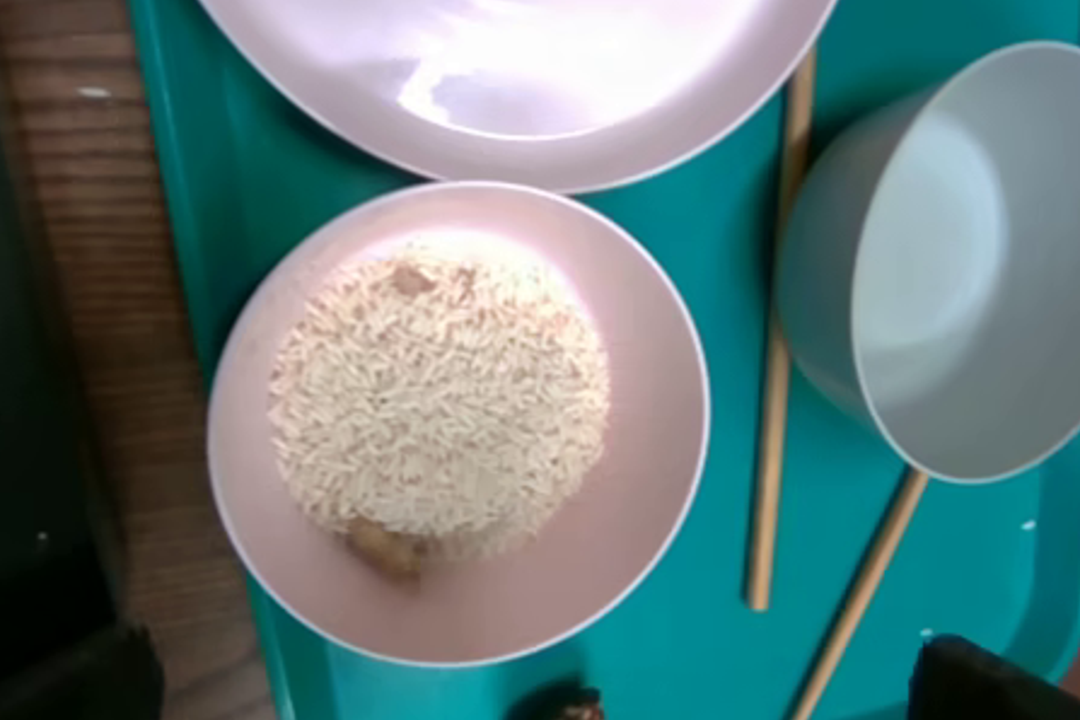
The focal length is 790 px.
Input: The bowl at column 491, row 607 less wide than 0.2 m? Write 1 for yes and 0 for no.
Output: 1
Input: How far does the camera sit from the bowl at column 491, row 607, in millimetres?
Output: That's 213 mm.
